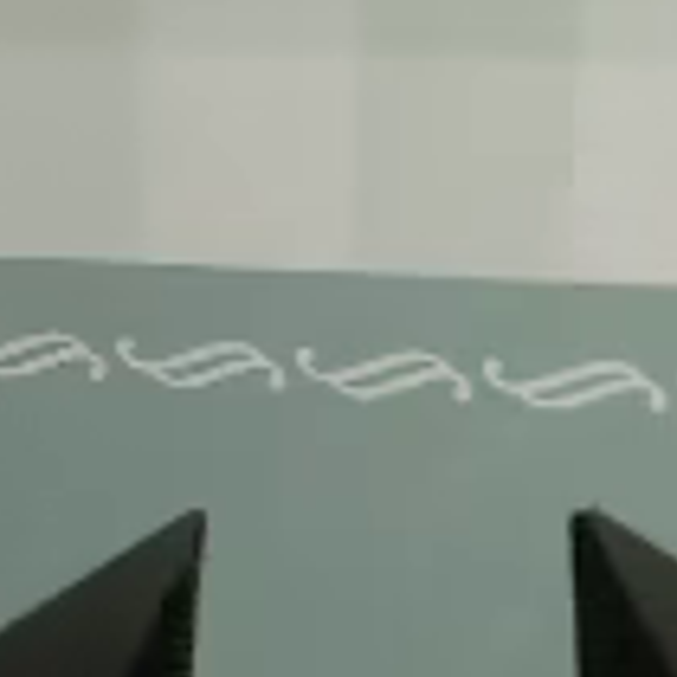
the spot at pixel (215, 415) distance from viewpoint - 28.3cm.
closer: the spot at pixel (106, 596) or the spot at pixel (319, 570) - The spot at pixel (106, 596).
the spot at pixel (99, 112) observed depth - 27.7cm.
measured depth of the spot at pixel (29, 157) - 28.1cm.
